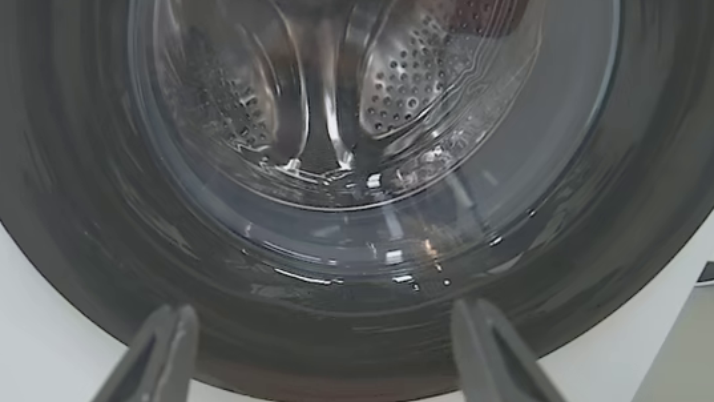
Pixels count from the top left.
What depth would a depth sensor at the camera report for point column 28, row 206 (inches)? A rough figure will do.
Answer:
Approx. 15 inches
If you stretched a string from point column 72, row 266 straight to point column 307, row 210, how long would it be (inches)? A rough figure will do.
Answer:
Approx. 6 inches
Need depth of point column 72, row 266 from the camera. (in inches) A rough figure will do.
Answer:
Approx. 16 inches
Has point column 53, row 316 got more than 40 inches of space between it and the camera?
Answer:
No
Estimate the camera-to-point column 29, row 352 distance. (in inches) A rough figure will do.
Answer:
Approx. 18 inches
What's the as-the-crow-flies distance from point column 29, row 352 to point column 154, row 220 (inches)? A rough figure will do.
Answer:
Approx. 6 inches
